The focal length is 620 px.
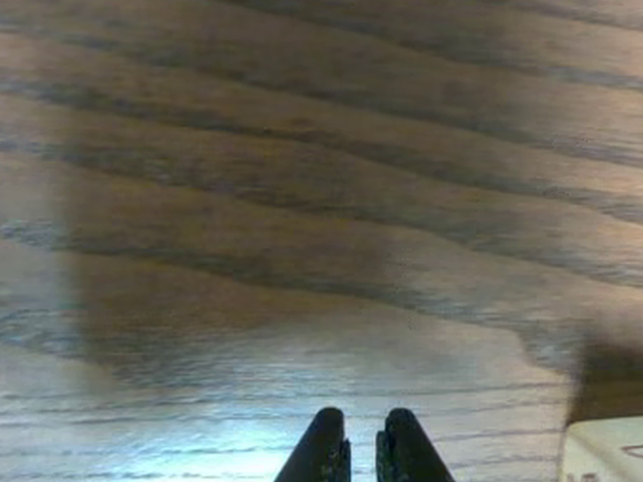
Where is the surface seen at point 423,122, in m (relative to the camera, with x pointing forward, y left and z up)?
(0.117, -0.020, 0.023)

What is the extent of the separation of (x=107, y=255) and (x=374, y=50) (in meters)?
0.06

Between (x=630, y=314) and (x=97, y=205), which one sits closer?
(x=97, y=205)

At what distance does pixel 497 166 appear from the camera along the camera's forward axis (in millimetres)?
120

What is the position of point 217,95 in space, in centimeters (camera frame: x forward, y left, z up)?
(11.0, 1.8, 2.6)

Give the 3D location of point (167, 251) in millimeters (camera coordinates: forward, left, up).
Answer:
(112, 27, -2)

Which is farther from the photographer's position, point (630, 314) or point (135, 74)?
point (630, 314)

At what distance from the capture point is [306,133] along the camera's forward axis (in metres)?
0.11

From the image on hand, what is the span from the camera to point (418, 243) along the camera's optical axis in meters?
0.12

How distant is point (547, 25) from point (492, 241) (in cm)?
4.4

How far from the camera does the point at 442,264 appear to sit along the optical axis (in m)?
0.12

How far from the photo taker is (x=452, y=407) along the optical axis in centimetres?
12.6

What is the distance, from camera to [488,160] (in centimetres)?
12.0

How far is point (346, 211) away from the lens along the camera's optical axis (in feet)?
0.38

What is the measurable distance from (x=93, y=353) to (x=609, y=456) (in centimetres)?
9.9

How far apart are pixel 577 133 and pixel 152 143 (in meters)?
0.08

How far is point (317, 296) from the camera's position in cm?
11.8

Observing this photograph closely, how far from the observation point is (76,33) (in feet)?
0.34

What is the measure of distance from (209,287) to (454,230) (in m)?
0.05
